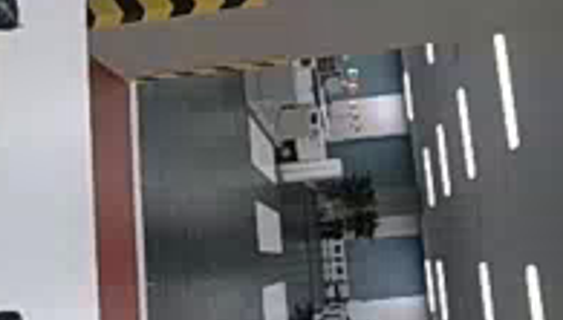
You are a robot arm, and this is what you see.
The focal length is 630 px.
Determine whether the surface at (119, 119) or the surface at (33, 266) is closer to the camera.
the surface at (33, 266)
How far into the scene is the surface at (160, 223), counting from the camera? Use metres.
3.47 metres
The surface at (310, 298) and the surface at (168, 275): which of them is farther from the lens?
the surface at (310, 298)
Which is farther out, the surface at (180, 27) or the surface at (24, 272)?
the surface at (180, 27)
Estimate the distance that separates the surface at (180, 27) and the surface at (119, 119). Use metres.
0.73 metres
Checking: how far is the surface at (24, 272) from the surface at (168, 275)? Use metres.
3.13 metres
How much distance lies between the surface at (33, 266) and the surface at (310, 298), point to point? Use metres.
9.71 metres
